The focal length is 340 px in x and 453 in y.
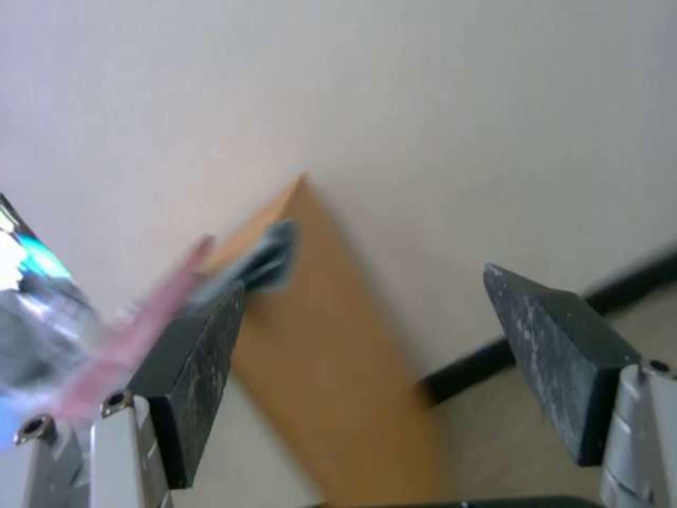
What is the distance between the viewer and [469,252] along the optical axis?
1.934 ft

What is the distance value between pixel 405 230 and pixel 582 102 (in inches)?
11.03

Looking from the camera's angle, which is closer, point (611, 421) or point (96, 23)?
point (611, 421)

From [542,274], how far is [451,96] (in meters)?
0.289

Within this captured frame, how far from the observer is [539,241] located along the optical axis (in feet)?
1.868

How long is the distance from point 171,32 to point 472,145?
18.12 inches

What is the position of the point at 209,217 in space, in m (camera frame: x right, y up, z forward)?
(-0.233, 0.049, 0.612)

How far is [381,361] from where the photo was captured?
1.665ft

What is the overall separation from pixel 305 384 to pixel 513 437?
1.371ft

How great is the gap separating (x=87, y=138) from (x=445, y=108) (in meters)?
0.584

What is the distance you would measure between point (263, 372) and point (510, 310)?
0.215m

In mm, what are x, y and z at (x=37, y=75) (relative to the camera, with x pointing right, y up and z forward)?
(-482, 213, 547)

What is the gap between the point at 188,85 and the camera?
1.732 feet

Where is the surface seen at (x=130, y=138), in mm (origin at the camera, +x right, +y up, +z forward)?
(-349, 144, 571)

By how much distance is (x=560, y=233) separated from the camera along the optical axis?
55.9 cm

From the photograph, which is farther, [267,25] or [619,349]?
[267,25]

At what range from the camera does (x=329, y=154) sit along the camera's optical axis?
1.794ft

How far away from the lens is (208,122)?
546 millimetres

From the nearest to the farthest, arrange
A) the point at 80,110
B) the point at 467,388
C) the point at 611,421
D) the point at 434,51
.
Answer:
the point at 611,421 → the point at 434,51 → the point at 80,110 → the point at 467,388

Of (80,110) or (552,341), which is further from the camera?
(80,110)

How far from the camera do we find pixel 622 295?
22.76 inches

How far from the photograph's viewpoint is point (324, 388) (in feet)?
1.162

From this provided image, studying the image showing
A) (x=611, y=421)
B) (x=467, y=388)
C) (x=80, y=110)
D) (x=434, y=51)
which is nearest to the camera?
(x=611, y=421)
